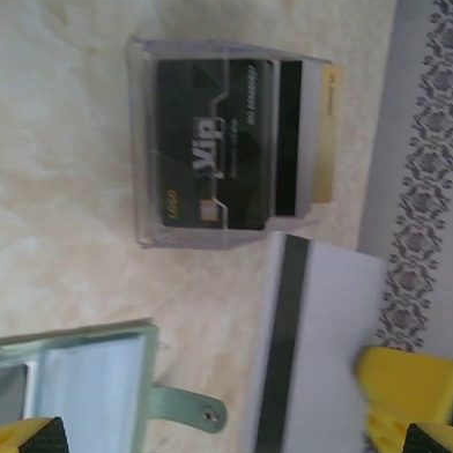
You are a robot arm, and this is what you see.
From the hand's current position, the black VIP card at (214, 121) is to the left.
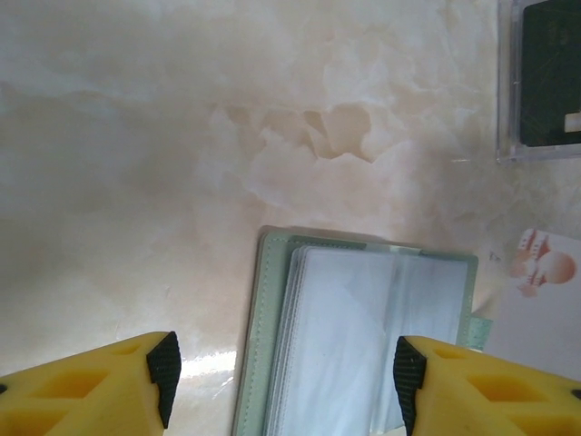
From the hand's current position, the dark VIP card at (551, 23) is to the right.
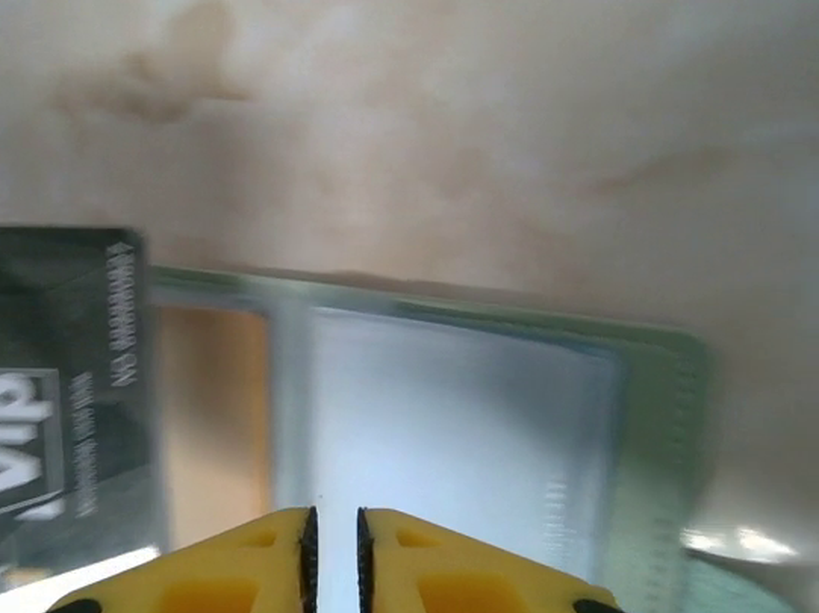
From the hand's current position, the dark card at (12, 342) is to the left.
